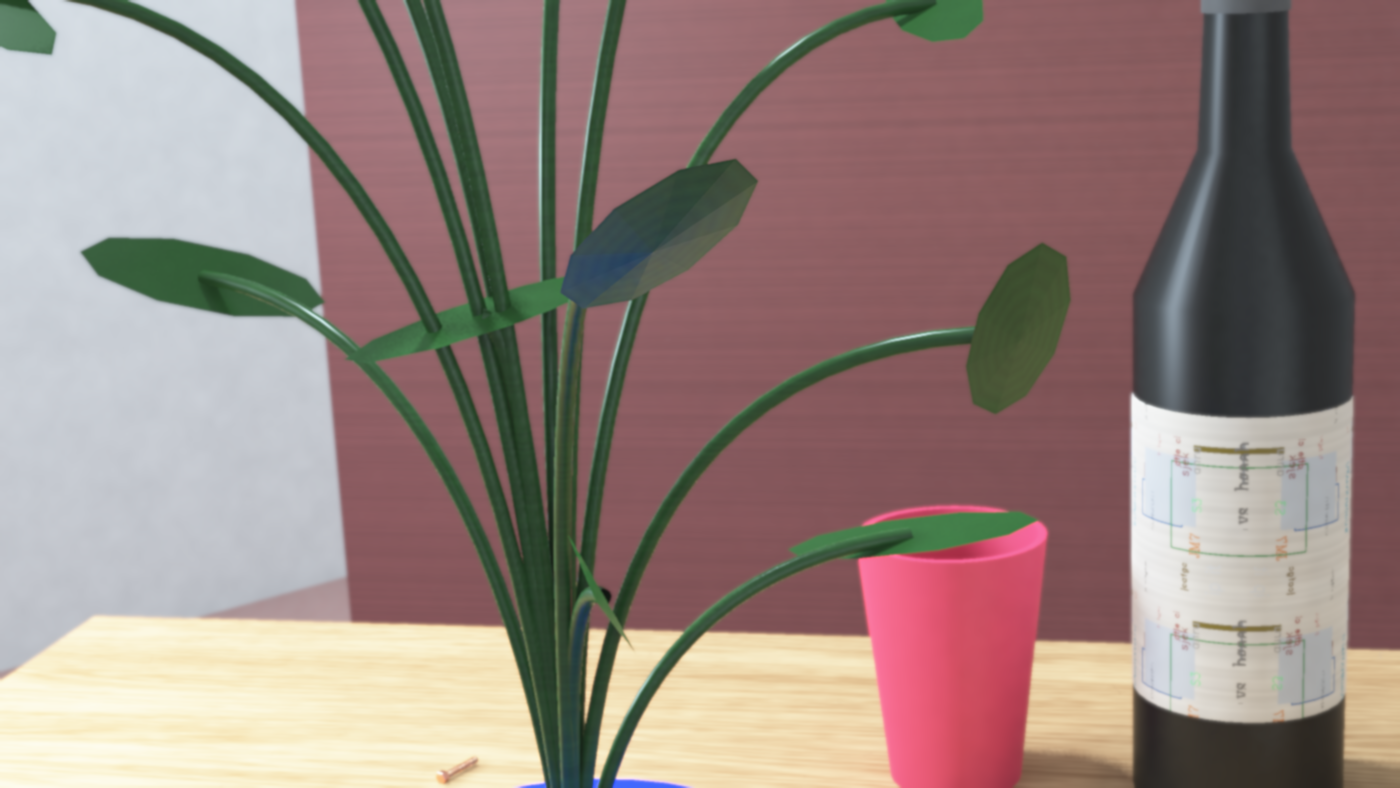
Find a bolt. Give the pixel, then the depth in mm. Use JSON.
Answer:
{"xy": [456, 769], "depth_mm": 810}

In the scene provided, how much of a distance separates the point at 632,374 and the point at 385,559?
0.216m

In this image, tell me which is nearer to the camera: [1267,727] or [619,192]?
[1267,727]

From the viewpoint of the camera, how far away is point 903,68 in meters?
1.223

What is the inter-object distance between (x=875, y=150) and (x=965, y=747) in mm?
553

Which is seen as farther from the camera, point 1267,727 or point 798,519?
point 798,519

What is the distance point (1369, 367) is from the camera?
1.208m

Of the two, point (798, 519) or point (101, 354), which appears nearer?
point (798, 519)

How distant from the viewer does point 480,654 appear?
944 mm

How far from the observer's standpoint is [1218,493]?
70.8 cm

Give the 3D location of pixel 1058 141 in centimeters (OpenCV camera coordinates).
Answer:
(21.1, -14.9, 121.4)

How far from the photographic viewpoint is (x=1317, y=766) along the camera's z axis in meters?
0.733

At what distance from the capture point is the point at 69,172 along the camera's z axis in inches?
137.88

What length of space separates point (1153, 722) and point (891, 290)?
543 mm

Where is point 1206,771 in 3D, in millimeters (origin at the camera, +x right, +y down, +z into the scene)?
(180, 134, 733)

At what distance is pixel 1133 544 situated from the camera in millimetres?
751

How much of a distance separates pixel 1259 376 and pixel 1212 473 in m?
0.038

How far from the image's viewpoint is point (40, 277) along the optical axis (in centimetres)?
349.5
